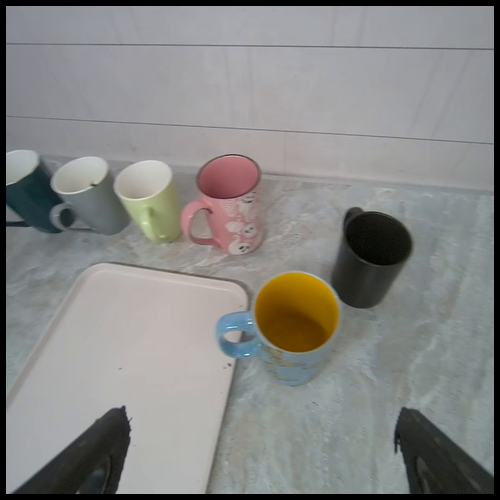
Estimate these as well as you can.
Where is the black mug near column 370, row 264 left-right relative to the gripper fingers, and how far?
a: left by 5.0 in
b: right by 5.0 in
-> b
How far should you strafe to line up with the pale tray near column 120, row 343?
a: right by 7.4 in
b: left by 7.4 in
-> b
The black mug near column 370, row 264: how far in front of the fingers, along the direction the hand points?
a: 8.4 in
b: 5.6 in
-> a
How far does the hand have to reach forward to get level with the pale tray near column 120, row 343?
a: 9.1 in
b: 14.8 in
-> a
